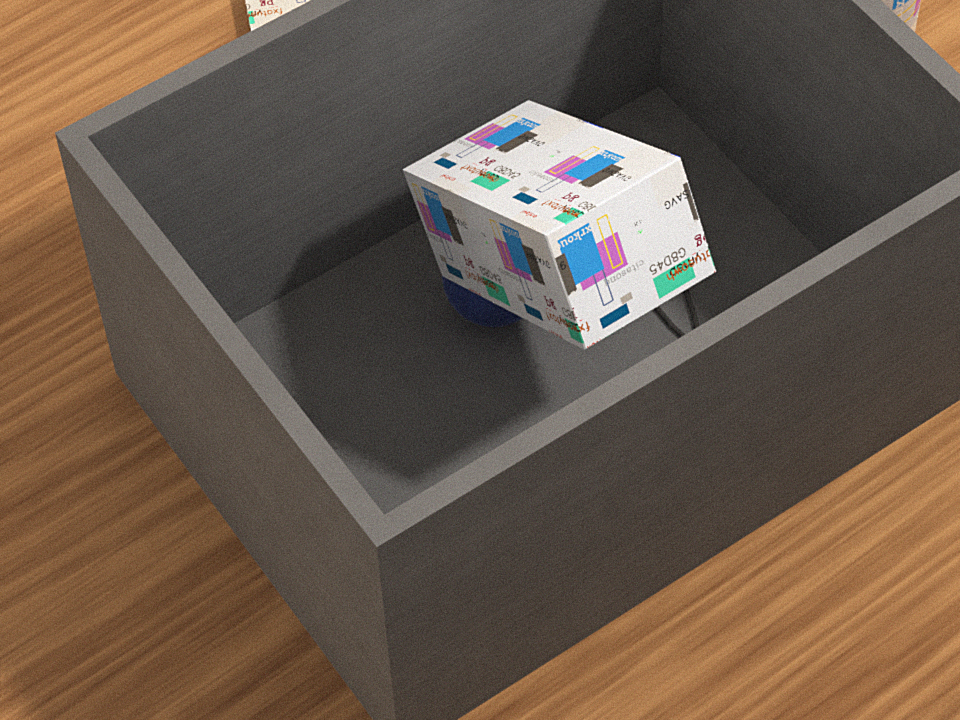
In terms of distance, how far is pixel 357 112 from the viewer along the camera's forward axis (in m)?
1.401

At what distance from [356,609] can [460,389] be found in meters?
0.241

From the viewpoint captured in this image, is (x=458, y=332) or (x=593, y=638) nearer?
(x=593, y=638)

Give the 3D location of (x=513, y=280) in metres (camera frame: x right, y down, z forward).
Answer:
(0.018, -0.042, 1.327)

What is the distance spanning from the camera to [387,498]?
140.5cm

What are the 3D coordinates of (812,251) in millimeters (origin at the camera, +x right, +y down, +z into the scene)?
(199, -65, 1496)

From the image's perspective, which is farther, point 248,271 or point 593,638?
point 248,271

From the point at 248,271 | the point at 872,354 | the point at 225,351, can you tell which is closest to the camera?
the point at 225,351

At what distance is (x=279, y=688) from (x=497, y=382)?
22.7 cm

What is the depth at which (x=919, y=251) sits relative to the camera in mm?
1262

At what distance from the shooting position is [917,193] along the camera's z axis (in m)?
1.361

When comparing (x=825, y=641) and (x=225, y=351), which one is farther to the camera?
(x=825, y=641)

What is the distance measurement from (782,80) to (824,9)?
87 millimetres

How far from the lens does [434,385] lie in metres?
1.447

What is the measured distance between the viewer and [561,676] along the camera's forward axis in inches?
52.88

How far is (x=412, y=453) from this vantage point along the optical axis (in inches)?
55.96

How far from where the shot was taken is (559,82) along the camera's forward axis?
150.1 centimetres

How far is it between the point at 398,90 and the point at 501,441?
207 millimetres

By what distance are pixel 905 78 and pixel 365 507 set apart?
0.386 m

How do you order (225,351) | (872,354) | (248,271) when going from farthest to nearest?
(248,271) > (872,354) > (225,351)

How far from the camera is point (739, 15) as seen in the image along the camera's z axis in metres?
1.433

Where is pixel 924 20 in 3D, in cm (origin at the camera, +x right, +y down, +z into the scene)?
(28.5, -21.8, 160.2)

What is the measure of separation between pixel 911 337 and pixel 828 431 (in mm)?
69
